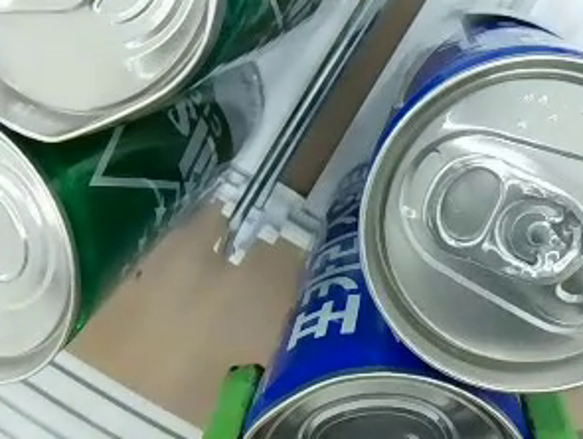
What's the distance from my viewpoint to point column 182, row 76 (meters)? About 0.097 m.
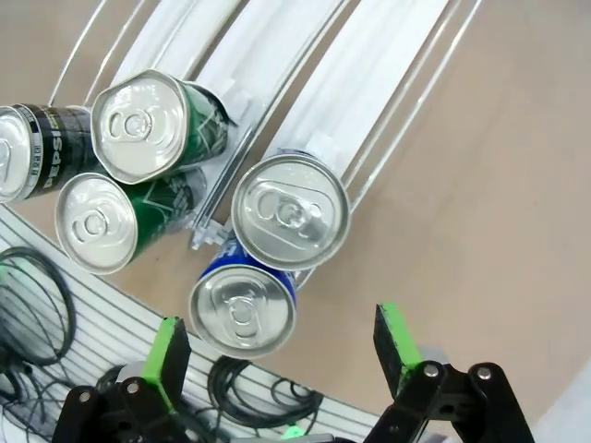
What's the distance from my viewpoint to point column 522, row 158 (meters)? About 0.275 m.
